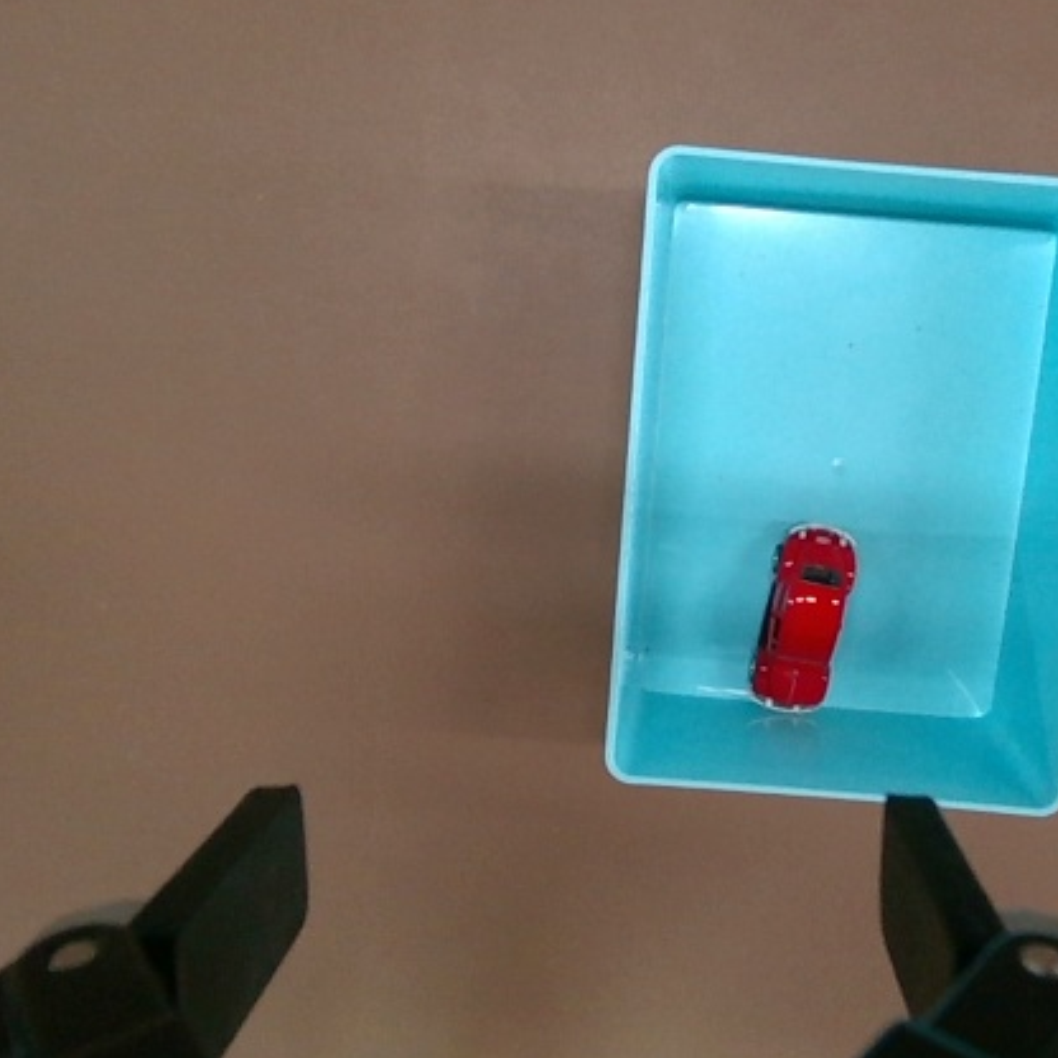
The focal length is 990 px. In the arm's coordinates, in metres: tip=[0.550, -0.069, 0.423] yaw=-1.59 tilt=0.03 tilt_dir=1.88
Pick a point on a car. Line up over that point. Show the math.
Car: pixel (817, 558)
Going straight down, the gripper lands at: (663, 471)
Error right in the image ≈ 0.088 m
Error up in the image ≈ -0.047 m
Image right, in the arm's axes = (cos(yaw), sin(yaw)) = (cos(-1.59), sin(-1.59)) = (-0.019, -1.000)
Image up, in the arm's axes = (-sin(yaw), cos(yaw)) = (1.000, -0.019)
Move = error right × image right + error up × image up = 0.088 × (-0.019, -1.000) + (-0.047) × (1.000, -0.019) = (-0.049, -0.087) m
New position = tip + move = (0.550, -0.069) + (-0.049, -0.087) = (0.501, -0.156) m
Length of the move = √((-0.049)² + (-0.087)²) = 0.100 m
Lined up before moving (within 0.02 m)? 0.100 ≥ 0.02, so no
